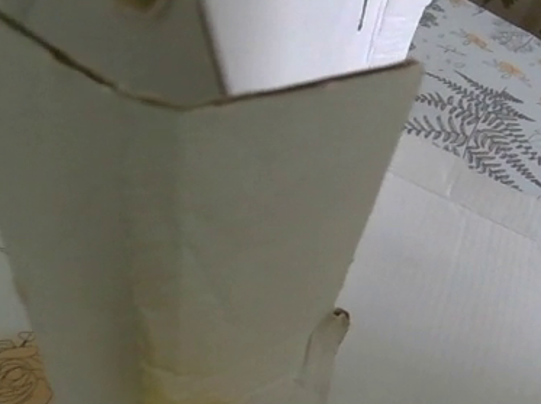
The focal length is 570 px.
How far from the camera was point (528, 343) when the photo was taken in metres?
0.224

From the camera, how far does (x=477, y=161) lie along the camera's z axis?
307 millimetres

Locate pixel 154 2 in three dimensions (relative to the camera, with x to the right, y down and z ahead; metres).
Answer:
(-0.010, -0.017, 0.049)

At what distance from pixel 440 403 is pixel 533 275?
91 mm

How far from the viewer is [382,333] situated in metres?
0.213

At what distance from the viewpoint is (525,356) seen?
218 millimetres

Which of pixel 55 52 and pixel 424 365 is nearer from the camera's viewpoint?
pixel 55 52

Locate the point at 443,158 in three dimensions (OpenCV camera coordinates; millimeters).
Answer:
(94, -23, 302)

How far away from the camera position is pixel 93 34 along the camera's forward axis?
0.171 feet

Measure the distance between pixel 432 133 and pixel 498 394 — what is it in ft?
0.519

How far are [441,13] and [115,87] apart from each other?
0.427 meters

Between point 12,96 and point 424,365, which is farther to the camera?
point 424,365

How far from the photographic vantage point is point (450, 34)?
1.350 feet

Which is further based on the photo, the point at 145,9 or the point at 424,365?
the point at 424,365

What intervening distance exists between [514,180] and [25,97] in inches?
11.44

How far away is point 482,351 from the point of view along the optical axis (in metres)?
0.216

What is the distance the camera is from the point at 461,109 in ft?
1.120

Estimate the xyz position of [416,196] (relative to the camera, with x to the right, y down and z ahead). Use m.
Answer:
(0.072, -0.003, 0.274)

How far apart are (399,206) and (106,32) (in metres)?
0.228

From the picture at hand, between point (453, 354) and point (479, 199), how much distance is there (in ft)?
0.330

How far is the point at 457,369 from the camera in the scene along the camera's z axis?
207 mm
